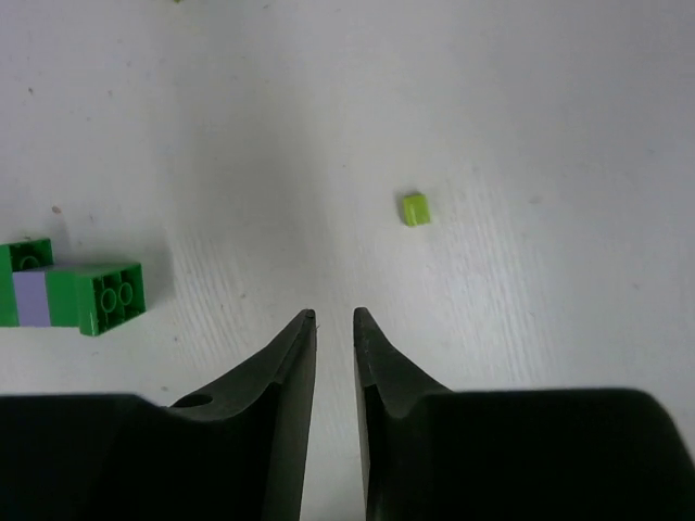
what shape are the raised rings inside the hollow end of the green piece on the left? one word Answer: circular
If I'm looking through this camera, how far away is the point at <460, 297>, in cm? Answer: 25.6
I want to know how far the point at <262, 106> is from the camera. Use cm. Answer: 24.5
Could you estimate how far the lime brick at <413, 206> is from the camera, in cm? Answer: 24.2
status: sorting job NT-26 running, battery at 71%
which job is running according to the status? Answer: job NT-26
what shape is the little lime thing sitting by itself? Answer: a small rectangular block
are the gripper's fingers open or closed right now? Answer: the gripper is slightly open, with a gap between the fingertips.
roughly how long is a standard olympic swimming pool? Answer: 50 metres
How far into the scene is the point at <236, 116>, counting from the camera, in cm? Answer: 24.7
